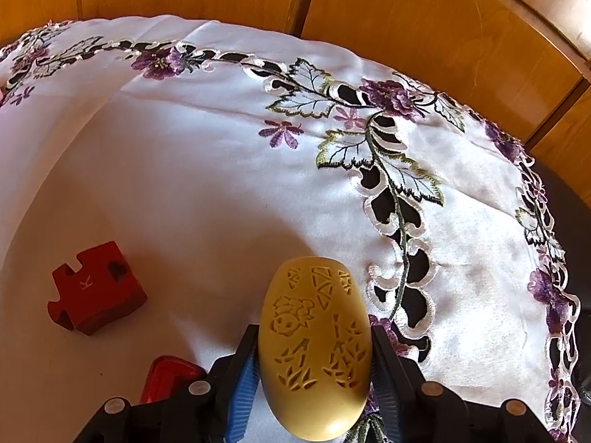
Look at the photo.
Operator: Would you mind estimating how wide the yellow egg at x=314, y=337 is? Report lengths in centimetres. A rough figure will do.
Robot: Around 4 centimetres, I'd say.
